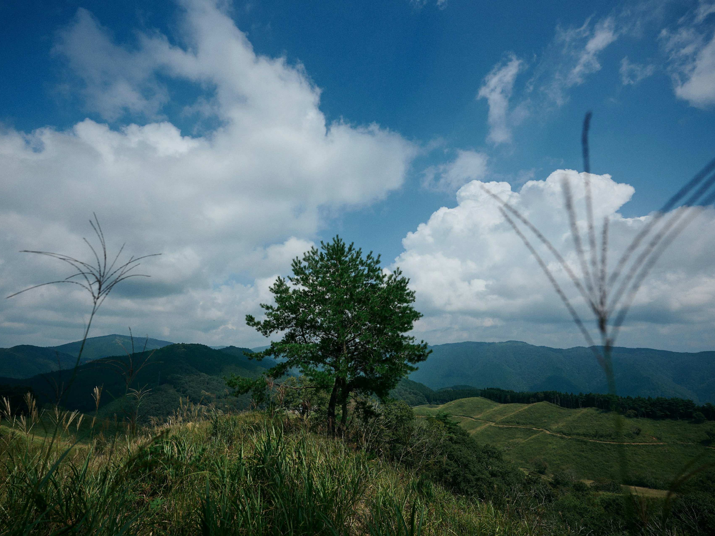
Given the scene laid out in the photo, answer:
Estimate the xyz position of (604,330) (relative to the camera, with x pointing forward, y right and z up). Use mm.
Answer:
(1739, 1238, -333)

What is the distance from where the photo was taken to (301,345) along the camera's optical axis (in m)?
17.0

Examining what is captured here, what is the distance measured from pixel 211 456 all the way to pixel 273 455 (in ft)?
4.60

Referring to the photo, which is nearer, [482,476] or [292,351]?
[292,351]

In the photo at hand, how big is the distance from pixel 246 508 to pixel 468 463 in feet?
139

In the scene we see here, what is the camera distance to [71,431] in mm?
5452

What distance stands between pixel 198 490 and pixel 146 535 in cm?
68

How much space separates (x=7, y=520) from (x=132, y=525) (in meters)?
1.21

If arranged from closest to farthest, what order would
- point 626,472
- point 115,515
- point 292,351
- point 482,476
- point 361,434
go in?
point 626,472 → point 115,515 → point 361,434 → point 292,351 → point 482,476

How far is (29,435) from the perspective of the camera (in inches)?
159

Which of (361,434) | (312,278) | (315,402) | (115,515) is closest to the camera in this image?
(115,515)

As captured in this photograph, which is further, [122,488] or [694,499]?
[694,499]

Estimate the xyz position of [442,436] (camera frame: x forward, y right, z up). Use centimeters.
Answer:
(770, 193, -395)

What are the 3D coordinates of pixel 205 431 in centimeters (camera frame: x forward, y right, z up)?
(753, -356, -389)

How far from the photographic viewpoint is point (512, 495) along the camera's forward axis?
882cm

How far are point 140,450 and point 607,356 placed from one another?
571 cm

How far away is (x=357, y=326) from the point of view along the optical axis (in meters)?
18.0

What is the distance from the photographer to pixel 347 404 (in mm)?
21672

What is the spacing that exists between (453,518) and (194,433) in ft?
17.5

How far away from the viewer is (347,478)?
4.30 metres

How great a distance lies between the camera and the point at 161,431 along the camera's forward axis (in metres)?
5.82

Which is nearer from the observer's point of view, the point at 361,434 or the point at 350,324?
the point at 361,434

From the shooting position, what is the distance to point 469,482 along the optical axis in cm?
3538
